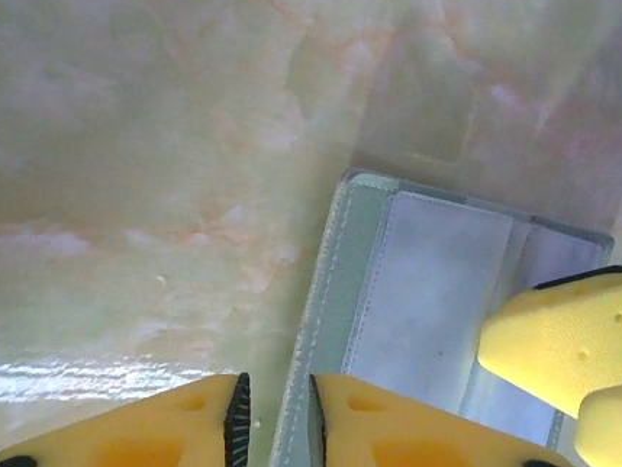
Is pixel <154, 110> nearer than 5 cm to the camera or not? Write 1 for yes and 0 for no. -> 0
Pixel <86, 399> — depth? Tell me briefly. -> In camera coordinates, pixel <86, 399> has a depth of 12.7 cm.
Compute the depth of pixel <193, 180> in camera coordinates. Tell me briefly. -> The range from the camera to pixel <193, 180> is 13.0 cm.
